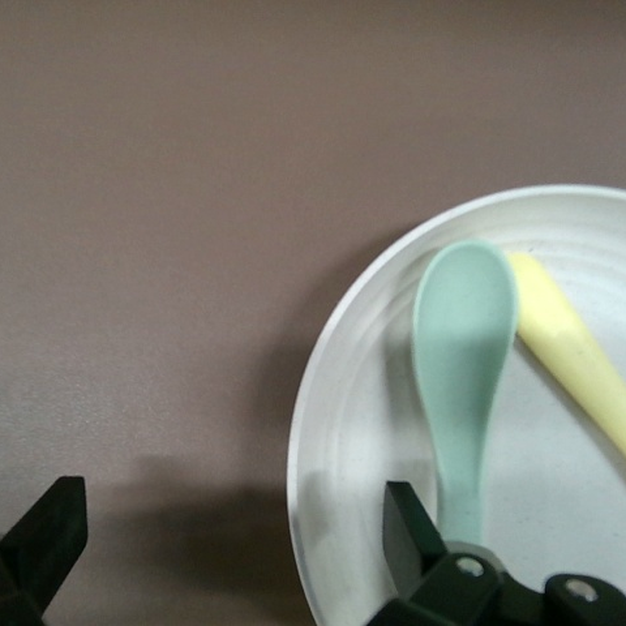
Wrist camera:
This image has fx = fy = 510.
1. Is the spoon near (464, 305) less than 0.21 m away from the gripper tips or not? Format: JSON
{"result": true}
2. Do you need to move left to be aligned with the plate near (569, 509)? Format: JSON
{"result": false}
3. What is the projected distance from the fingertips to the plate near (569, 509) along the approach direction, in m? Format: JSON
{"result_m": 0.019}
